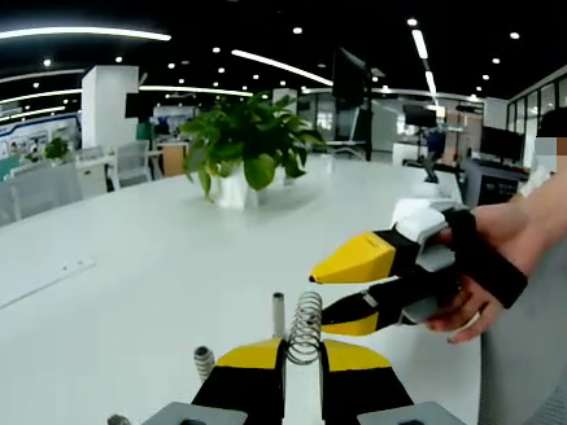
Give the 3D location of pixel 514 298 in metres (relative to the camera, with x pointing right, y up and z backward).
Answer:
(0.183, -0.067, -0.153)

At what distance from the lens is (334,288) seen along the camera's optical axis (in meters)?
0.36

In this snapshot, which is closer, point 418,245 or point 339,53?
point 418,245

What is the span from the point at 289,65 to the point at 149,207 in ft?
18.81

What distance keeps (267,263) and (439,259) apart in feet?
0.99

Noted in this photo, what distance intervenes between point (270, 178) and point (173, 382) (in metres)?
0.50

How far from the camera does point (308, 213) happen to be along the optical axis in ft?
2.23

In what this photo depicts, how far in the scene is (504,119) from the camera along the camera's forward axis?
443.9 cm

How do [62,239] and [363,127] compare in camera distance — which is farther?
[363,127]

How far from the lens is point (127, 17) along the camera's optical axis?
2855 millimetres

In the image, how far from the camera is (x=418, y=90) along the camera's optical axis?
532.7 centimetres

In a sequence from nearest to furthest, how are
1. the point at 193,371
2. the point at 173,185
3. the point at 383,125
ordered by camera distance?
the point at 193,371 < the point at 173,185 < the point at 383,125

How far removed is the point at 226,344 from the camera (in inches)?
10.04

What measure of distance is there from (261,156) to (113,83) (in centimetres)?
519.3

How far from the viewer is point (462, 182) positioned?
2782 millimetres

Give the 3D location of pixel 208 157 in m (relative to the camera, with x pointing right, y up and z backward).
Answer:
(-0.190, 0.140, -0.667)

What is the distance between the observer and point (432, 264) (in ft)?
0.50

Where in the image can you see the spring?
(305, 324)
